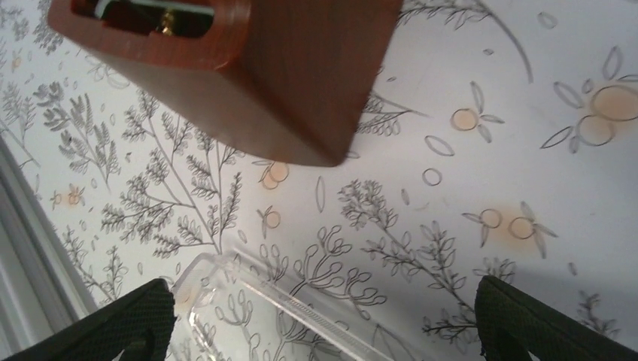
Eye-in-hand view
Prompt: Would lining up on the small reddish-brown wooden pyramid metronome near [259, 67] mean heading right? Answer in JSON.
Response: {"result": false}

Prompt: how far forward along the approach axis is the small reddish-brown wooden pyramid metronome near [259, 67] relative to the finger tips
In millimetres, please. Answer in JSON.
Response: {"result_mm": 8}

